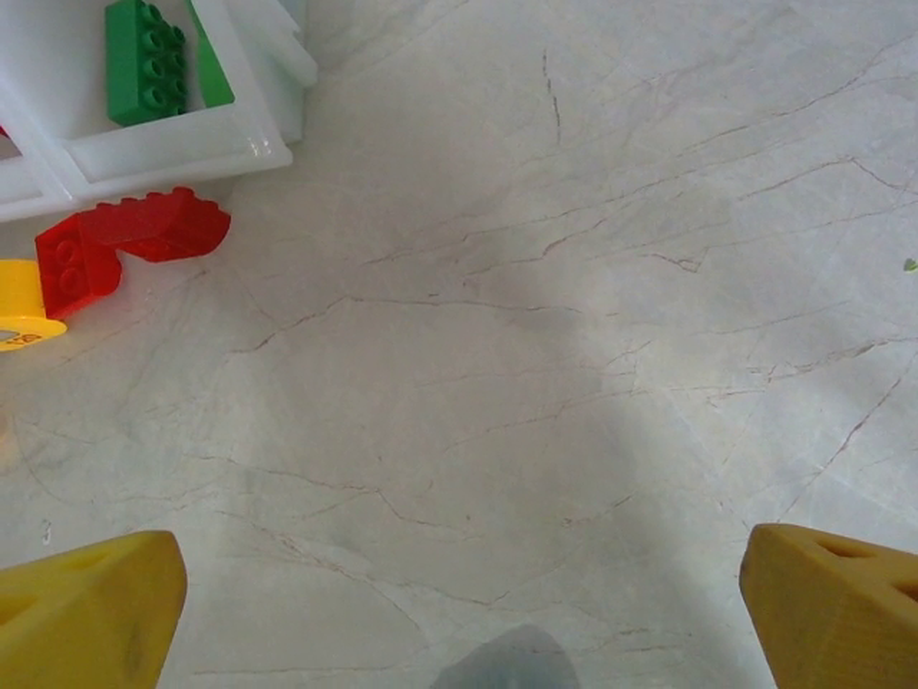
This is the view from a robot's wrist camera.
### Where should a text box go to avoid covering the red lego seen at (x=174, y=226), right or left?
A: right
B: left
A: right

### Reading the photo row by row from the bottom, which of the green lego seen at (x=145, y=61) or the red lego seen at (x=174, y=226) would you reach first?
A: the red lego
B: the green lego
A: the red lego

### If a pan meant to centre the red lego seen at (x=174, y=226) went the right way but far too far, which edge of the view would the red lego seen at (x=174, y=226) drift toward, left or right?
A: right
B: left
A: right

### If a gradient fades the image to black at its top edge, which of the green lego seen at (x=145, y=61) or the red lego seen at (x=174, y=226) would be dimmed more?
A: the red lego
B: the green lego
B: the green lego

